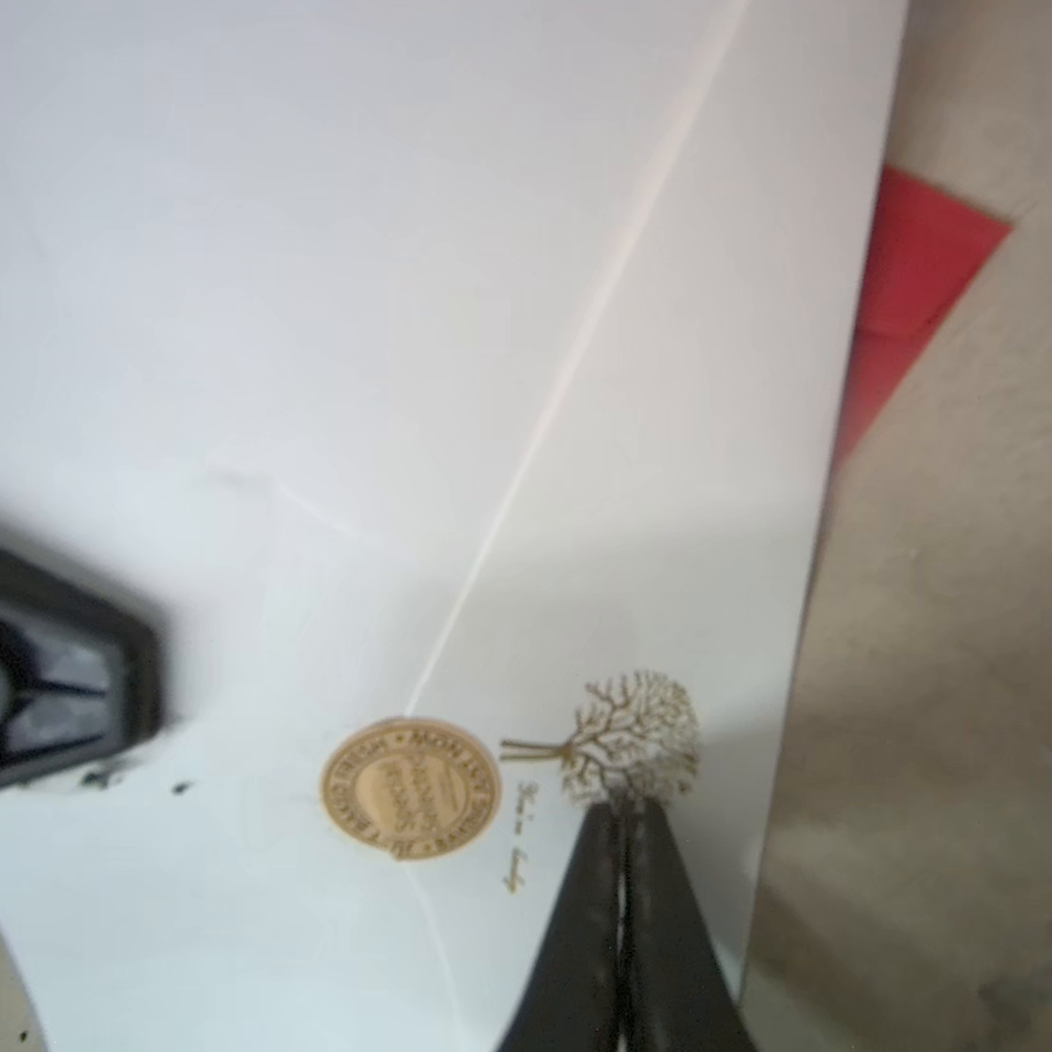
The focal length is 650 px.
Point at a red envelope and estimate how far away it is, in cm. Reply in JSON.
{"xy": [935, 241], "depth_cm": 8.0}
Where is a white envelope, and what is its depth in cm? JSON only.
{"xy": [375, 233], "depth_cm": 7.8}
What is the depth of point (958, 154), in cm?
7.9
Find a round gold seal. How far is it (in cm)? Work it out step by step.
Pixel: (413, 777)
Edge pixels: (336, 750), (489, 821)
Size in pixels = sqrt((489 - 336)**2 + (821 - 750)**2) = 169 px
Physical size ~ 2.6 cm
Depth = focal length * physical size / size in pixels = 650 * 2.6 / 169 = 10.0 cm
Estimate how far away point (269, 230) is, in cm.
7.8
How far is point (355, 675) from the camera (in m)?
0.096
